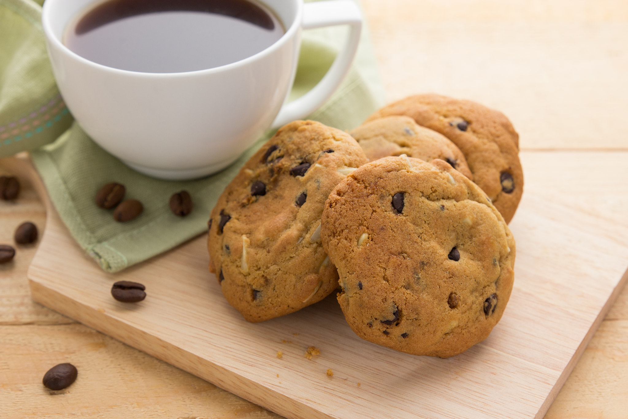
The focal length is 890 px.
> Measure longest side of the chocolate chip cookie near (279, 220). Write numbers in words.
Seven centimetres.
